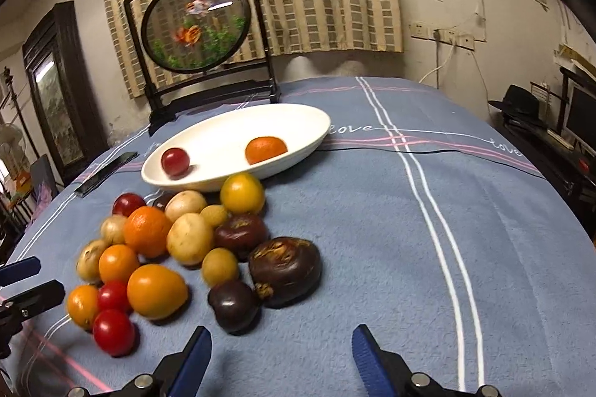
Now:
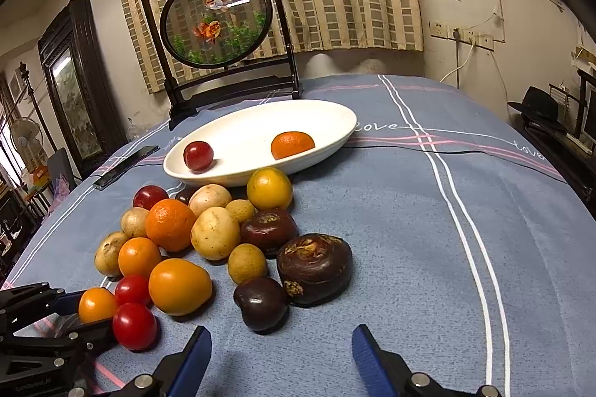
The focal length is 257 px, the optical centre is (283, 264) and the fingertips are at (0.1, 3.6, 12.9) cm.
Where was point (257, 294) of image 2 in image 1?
[229, 297]
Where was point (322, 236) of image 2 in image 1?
[291, 239]
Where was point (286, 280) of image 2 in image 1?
[257, 282]
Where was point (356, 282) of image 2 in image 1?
[326, 282]
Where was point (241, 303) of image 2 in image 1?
[214, 306]
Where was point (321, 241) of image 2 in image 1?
[290, 244]
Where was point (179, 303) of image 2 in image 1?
[156, 307]
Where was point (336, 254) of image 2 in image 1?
[304, 256]
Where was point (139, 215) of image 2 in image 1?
[118, 223]
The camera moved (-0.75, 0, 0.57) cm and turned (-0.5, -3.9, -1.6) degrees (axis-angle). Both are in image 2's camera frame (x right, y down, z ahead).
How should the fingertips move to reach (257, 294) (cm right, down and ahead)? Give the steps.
Same point in image 1: (229, 297)
Lens distortion: too large to triangulate
Depth by eye ~ 13.7 cm
Right of the camera = (x - centre x) * depth / focal length = (257 - 283) * 13.7 / 257 = -1.4 cm
Down from the camera = (y - centre y) * depth / focal length = (294 - 264) * 13.7 / 257 = 1.6 cm
Offset = (right, down, depth) - fingertips = (-1.4, 1.6, 13.7) - (0.1, 3.6, 12.9) = (-1.5, -2.0, 0.8) cm
If I closed now, would that point be between the fingertips? maybe
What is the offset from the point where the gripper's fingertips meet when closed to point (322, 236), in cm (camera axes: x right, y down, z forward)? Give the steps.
Same point in image 1: (291, 239)
Lens distortion: small
With the camera's turn undone = (291, 239) rotated by (0.5, 3.9, 1.6) degrees = (309, 237)
Shift in x = 309 - 322 = -13 px
Pixels from centre = 309 - 283 = 26 px
Depth = (focal length * move right - pixels from centre * move ahead) / shift = (257 * (-0.75) - 26 * 0.57) / (-13) = (-192.75 - 14.82) / (-13) = -207.57 / (-13) = 16.0 cm
Right of the camera = (x - centre x) * depth / focal length = (322 - 283) * 16.0 / 257 = 2.4 cm
Down from the camera = (y - centre y) * depth / focal length = (236 - 264) * 16.0 / 257 = -1.7 cm
Offset = (right, down, depth) - fingertips = (2.4, -1.7, 16.0) - (0.1, 3.6, 12.9) = (2.3, -5.3, 3.1) cm
If I closed now, would that point be between the fingertips? no
